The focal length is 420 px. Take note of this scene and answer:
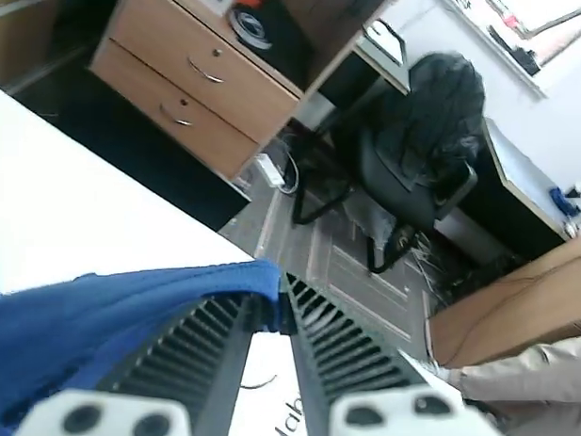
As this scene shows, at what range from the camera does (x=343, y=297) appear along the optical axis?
6.051ft

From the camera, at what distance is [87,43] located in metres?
1.794

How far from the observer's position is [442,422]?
0.235 feet

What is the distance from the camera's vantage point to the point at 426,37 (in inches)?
84.21

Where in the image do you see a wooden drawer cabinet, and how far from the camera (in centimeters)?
(191, 80), 123.7 centimeters

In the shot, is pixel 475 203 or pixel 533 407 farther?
pixel 475 203

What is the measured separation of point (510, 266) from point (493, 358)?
72.6 centimetres

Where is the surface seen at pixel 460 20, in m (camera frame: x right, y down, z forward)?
(0.834, -0.968, 2.068)

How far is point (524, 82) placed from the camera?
2.180 meters

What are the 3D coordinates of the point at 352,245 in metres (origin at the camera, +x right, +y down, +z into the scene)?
(0.315, 0.138, 2.140)

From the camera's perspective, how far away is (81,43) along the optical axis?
1.765 metres

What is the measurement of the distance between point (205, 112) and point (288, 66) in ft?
0.935

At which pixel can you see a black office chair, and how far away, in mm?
(422, 141), 1937 mm

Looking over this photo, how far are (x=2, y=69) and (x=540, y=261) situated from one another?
2.110 metres

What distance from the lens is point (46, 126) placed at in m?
0.471

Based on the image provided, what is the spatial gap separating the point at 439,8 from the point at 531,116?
30.18 inches

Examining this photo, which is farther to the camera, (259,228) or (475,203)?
(475,203)

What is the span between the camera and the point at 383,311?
6.446 feet

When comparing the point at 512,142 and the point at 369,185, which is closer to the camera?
the point at 369,185
